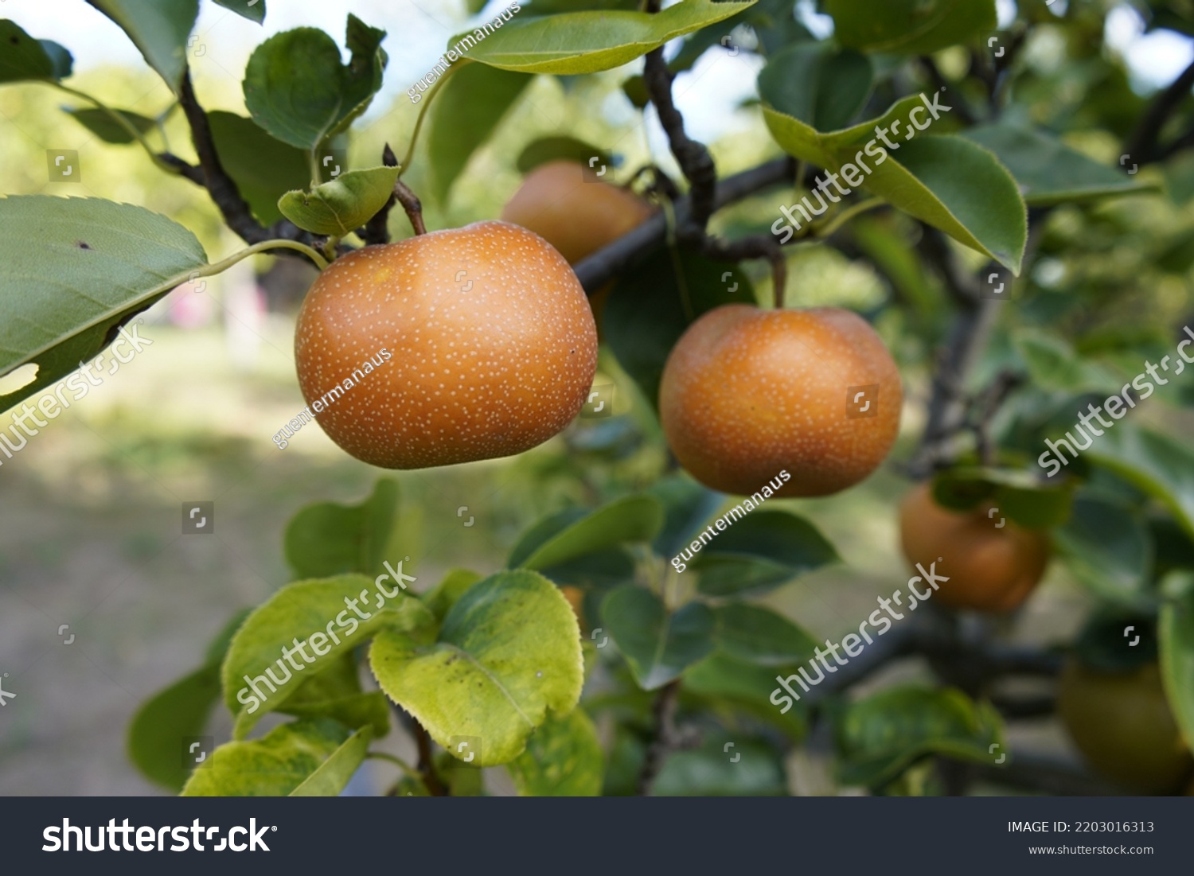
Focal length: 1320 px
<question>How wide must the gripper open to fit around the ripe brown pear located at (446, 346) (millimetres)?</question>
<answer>That'd be about 81 mm.</answer>
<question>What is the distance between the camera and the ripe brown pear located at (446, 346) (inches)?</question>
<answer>That's 13.8 in.</answer>
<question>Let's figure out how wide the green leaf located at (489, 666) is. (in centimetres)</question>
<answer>5.6 cm, roughly.</answer>
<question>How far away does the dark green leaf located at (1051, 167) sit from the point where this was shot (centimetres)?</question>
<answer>Somewhere near 47.0 cm.</answer>
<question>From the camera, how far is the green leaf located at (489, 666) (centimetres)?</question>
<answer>That's 39.4 cm.</answer>
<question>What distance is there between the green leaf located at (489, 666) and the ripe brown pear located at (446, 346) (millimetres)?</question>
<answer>Looks like 102 mm.</answer>
